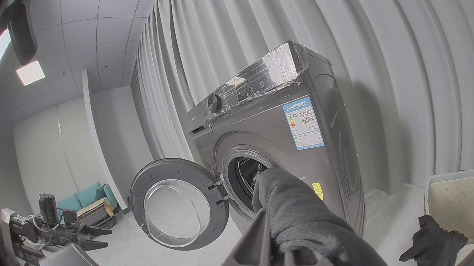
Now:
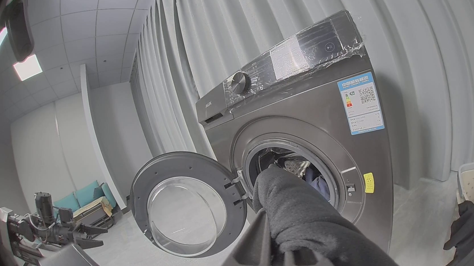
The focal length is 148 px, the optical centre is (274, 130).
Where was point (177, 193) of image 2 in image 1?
[169, 193]
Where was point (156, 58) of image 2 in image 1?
[154, 66]
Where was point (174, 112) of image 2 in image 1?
[171, 118]
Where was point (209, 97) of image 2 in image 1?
[194, 112]
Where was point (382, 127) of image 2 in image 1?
[321, 144]
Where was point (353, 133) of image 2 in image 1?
[298, 148]
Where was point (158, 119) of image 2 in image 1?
[157, 124]
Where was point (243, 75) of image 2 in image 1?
[215, 97]
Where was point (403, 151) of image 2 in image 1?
[382, 158]
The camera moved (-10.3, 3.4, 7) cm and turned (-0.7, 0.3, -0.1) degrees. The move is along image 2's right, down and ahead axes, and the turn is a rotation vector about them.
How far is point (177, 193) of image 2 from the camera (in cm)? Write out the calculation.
In image 1: (169, 193)
Lens distortion: too large to triangulate
Depth ≈ 43.6 cm
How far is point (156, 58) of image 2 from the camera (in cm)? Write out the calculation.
In image 1: (154, 66)
Lens distortion: too large to triangulate
Depth ≈ 143.5 cm
